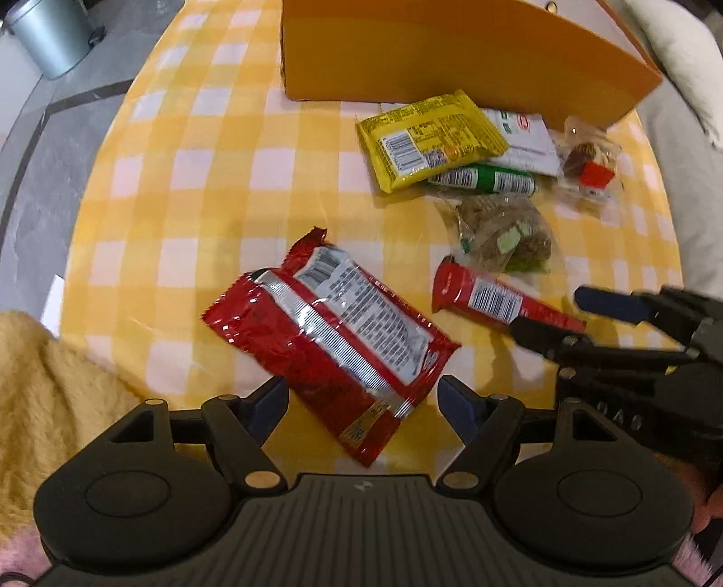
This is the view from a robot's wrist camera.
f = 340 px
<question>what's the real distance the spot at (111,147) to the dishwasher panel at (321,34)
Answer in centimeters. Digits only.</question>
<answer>Can't see any dishwasher panel.</answer>
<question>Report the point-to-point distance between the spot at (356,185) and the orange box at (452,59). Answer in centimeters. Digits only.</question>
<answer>11.0</answer>
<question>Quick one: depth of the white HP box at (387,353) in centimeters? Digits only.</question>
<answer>Not found.</answer>
